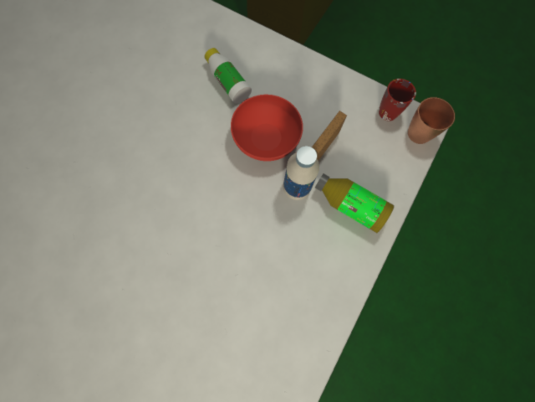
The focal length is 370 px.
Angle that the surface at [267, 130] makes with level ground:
0°
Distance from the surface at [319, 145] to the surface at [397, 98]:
0.207 m
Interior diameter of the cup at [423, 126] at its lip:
0.062 m
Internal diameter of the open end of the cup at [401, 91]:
0.047 m
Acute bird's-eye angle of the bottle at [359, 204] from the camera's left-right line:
32°
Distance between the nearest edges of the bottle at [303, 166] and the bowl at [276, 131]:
0.023 m
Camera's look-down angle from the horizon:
72°
